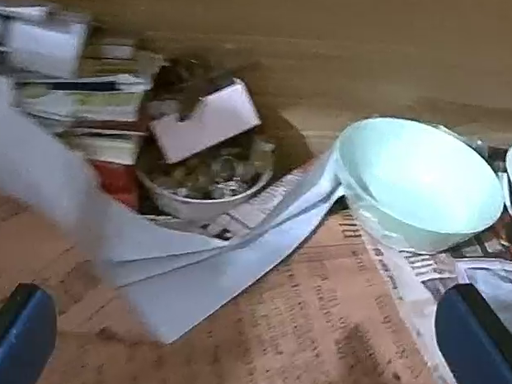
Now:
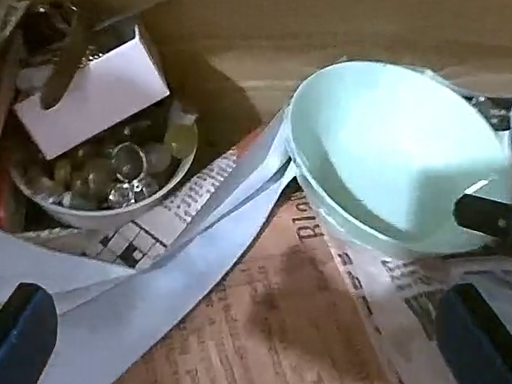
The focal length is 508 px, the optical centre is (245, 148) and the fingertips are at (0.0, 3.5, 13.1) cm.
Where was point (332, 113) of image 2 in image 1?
[369, 152]
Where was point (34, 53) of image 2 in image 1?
[161, 92]
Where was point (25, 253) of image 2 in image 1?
[147, 228]
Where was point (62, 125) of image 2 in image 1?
[182, 140]
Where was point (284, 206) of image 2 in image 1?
[332, 216]
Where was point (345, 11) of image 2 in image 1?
[380, 79]
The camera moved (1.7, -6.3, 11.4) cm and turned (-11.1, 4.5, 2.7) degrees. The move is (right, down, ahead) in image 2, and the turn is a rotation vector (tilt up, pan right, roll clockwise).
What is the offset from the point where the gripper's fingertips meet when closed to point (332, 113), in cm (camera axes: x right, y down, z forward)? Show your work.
In image 1: (369, 152)
Lens distortion: small
Without the rotation = (369, 152) rotated by (11.1, -4.5, -2.7) degrees = (327, 48)
Parallax in y = 48 - 113 = -65 px
Pixels from centre = 48 - 148 = -100 px
Depth = (focal length × move down - pixels from centre × move ahead) / parallax = (508 × (-6.3) - (-100) × 11.4) / (-65) = (-3200.4 - (-1140)) / (-65) = -2060.4 / (-65) = 31.7 cm
Right of the camera = (x - centre x) × depth / focal length = (332 - 245) × 31.7 / 508 = 5.4 cm
Down from the camera = (y - centre y) × depth / focal length = (113 - 148) × 31.7 / 508 = -2.2 cm
From the fingertips = (right, down, depth) - fingertips = (5.4, -2.2, 31.7) - (0.0, 3.5, 13.1) = (5.4, -5.7, 18.6) cm
Between the fingers? no
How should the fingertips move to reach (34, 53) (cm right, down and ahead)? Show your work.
In image 1: (161, 92)
Lens distortion: too large to triangulate
Estimated depth ≈ 24.5 cm
Right of the camera ≈ -11.0 cm
Down from the camera ≈ -4.9 cm
From the fingertips = (right, down, depth) - fingertips = (-11.0, -4.9, 24.5) - (0.0, 3.5, 13.1) = (-11.0, -8.4, 11.4) cm
Between the fingers? no
